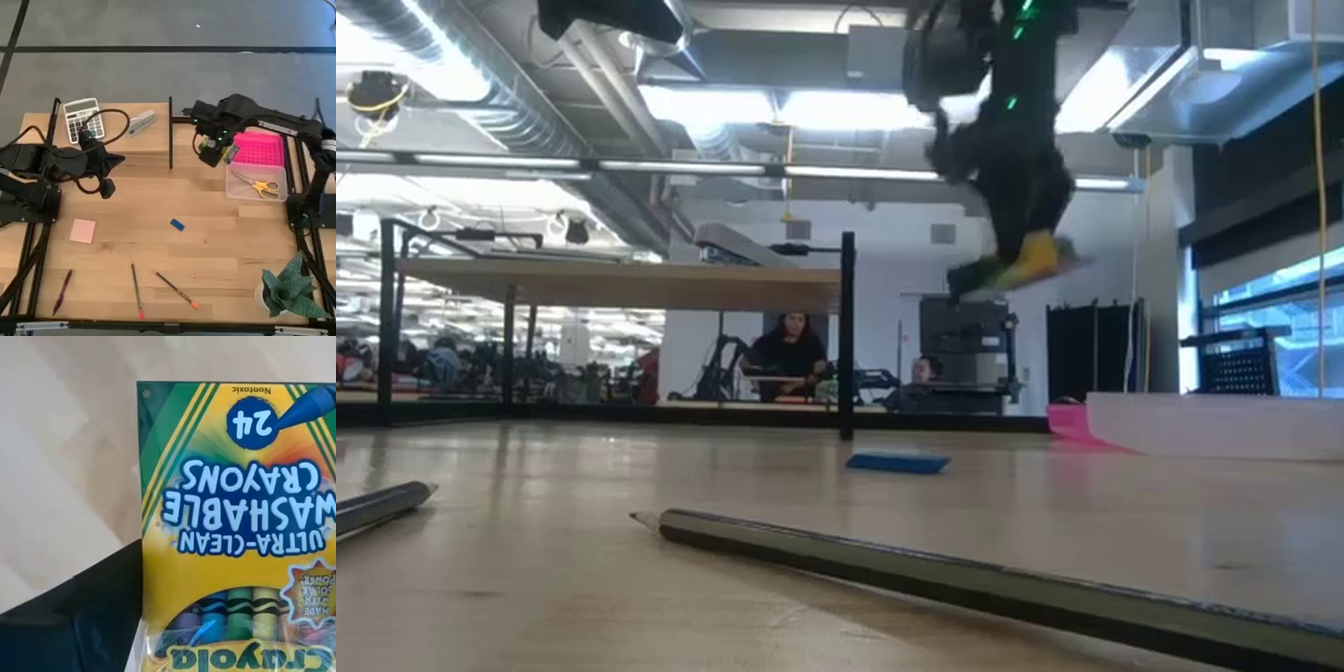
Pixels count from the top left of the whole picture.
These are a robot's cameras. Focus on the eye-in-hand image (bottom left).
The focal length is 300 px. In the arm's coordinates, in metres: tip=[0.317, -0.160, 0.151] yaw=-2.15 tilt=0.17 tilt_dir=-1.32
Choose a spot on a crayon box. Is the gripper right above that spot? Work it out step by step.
Crayon box: at (246, 513)
Going straight down, the gripper lands at: (239, 555)
Offset right in the image ≈ -0.003 m
Offset up in the image ≈ 0.021 m
Image right, in the arm's axes = (cos(yaw), sin(yaw)) = (cos(-2.15), sin(-2.15)) = (-0.547, -0.837)
Image up, in the arm's axes = (-sin(yaw), cos(yaw)) = (0.837, -0.547)
Move = offset right * image right + offset up * image up = -0.003 * (-0.547, -0.837) + 0.021 * (0.837, -0.547) = (0.019, -0.009) m
New position = tip + move = (0.317, -0.160) + (0.019, -0.009) = (0.336, -0.169) m
Distance to move = sqrt(0.019^2 + (-0.009)^2) = 0.021 m
Lined up (within 0.02 m)? 0.021 >= 0.02, so no
